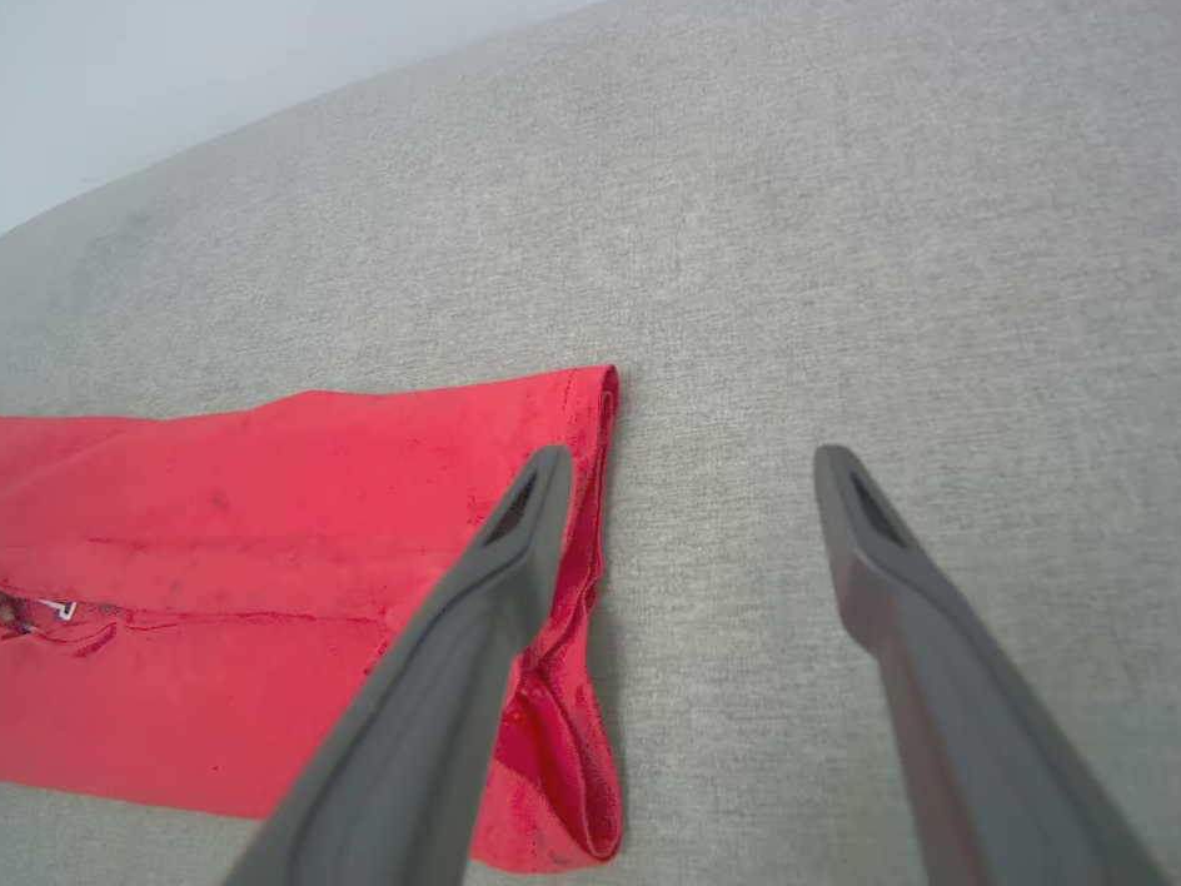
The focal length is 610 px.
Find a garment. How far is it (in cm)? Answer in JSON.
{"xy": [172, 571], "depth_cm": 22.0}
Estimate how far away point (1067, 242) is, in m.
0.189
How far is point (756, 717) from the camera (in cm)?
16.1
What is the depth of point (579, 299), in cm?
23.0
